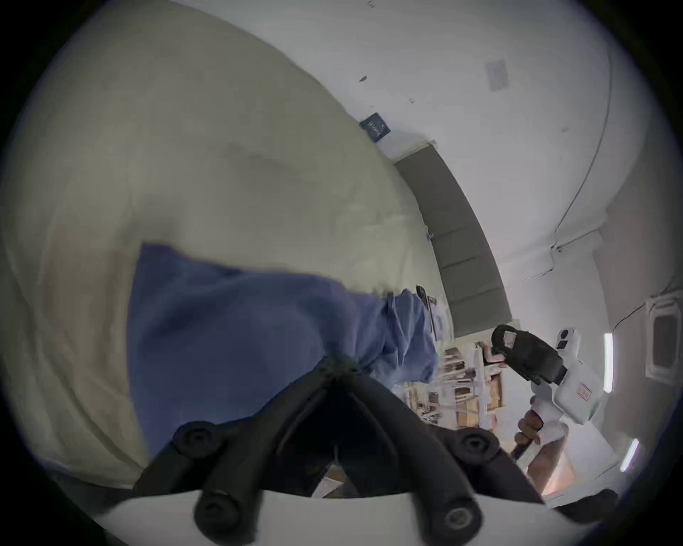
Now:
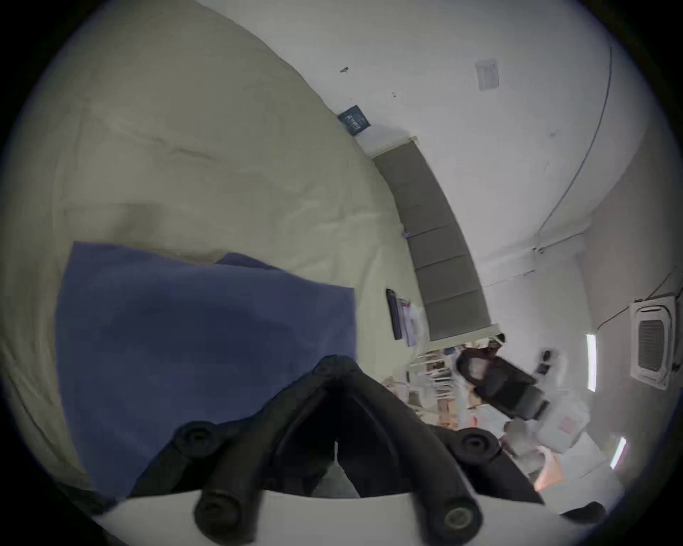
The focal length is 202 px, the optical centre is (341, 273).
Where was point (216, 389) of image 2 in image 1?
[305, 363]
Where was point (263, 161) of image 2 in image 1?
[314, 170]
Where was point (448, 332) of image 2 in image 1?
[471, 328]
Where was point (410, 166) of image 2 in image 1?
[430, 169]
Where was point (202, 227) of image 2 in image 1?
[281, 227]
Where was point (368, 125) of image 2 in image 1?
[389, 131]
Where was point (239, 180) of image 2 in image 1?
[301, 187]
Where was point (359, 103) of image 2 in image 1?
[378, 110]
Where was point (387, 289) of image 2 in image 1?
[418, 286]
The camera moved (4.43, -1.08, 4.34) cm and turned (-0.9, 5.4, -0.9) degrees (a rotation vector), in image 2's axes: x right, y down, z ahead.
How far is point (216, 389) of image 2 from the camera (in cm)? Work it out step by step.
Match in image 1: (305, 363)
Lens distortion: too large to triangulate
Depth by eye: about 11.3 cm
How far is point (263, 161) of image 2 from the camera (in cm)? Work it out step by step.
Match in image 1: (314, 170)
Lens distortion: too large to triangulate
Depth by eye: about 24.9 cm
